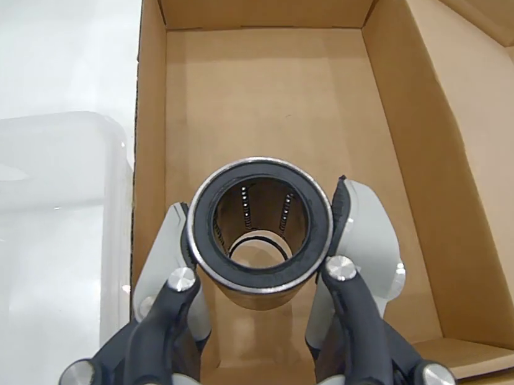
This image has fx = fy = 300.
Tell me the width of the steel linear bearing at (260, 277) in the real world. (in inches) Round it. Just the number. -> 2
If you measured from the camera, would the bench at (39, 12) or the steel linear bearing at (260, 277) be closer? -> steel linear bearing
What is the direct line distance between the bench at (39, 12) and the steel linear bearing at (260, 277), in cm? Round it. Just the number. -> 38
